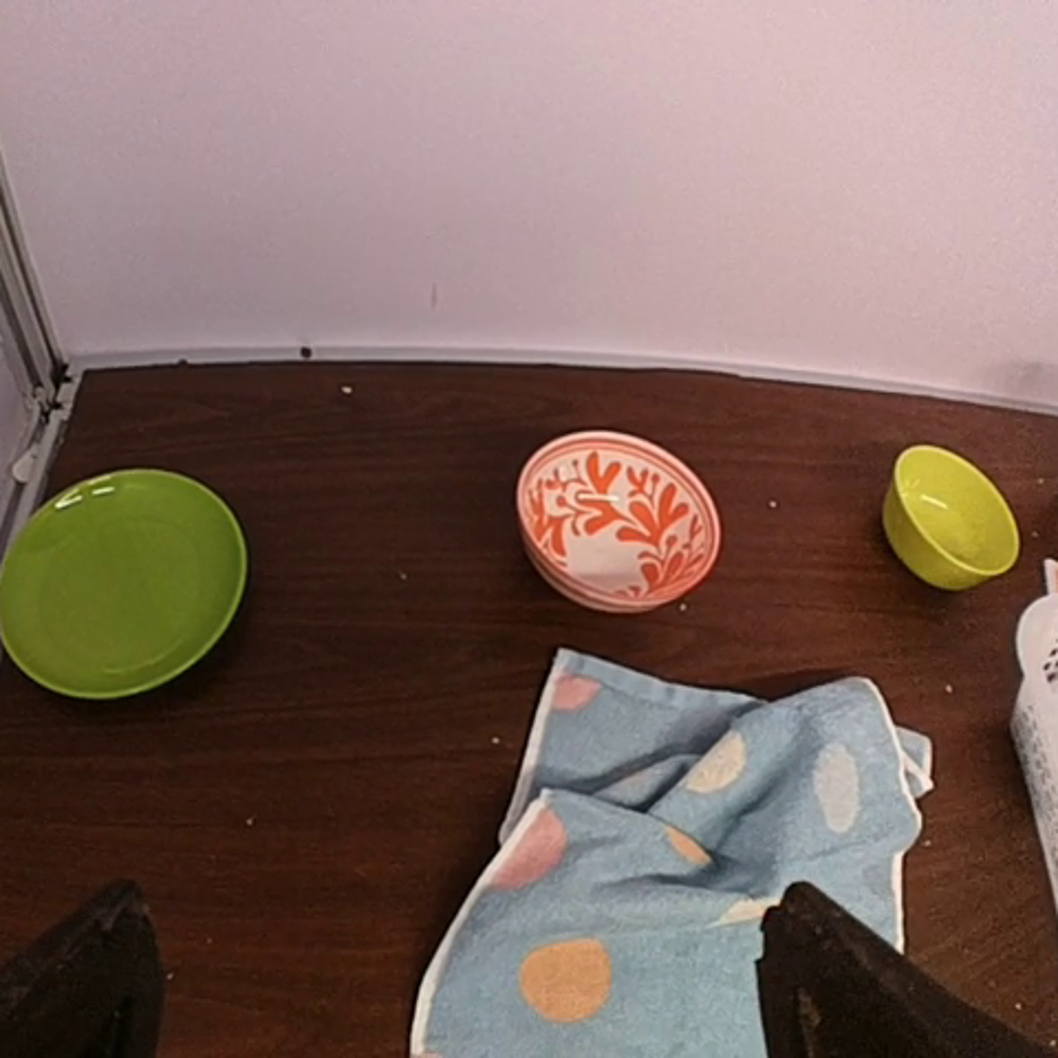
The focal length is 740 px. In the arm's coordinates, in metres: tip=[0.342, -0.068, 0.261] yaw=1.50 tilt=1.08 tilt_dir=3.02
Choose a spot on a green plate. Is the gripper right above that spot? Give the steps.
Green plate: at (122, 578)
Spot straight below the gripper: (407, 1006)
Offset right in the image ~ -0.174 m
Offset up in the image ~ 0.213 m
Image right, in the arm's axes = (cos(yaw), sin(yaw)) = (cos(1.50), sin(1.50)) = (0.071, 0.997)
Image up, in the arm's axes = (-sin(yaw), cos(yaw)) = (-0.997, 0.071)
Move = offset right * image right + offset up * image up = -0.174 * (0.071, 0.997) + 0.213 * (-0.997, 0.071) = (-0.225, -0.158) m
Goal = tip + move = (0.342, -0.068) + (-0.225, -0.158) = (0.117, -0.226) m
Distance to move = sqrt((-0.225)**2 + (-0.158)**2) = 0.275 m
Lined up (within 0.02 m)? 0.275 >= 0.02, so no
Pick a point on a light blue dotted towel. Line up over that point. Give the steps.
Light blue dotted towel: at (666, 814)
Spot straight below the gripper: (407, 1006)
Offset right in the image ~ 0.119 m
Offset up in the image ~ 0.087 m
Image right, in the arm's axes = (cos(yaw), sin(yaw)) = (cos(1.50), sin(1.50)) = (0.071, 0.997)
Image up, in the arm's axes = (-sin(yaw), cos(yaw)) = (-0.997, 0.071)
Move = offset right * image right + offset up * image up = 0.119 * (0.071, 0.997) + 0.087 * (-0.997, 0.071) = (-0.078, 0.125) m
Goal = tip + move = (0.342, -0.068) + (-0.078, 0.125) = (0.264, 0.057) m
Distance to move = sqrt((-0.078)**2 + 0.125**2) = 0.147 m
Lined up to begin with (within 0.02 m)? 0.147 >= 0.02, so no
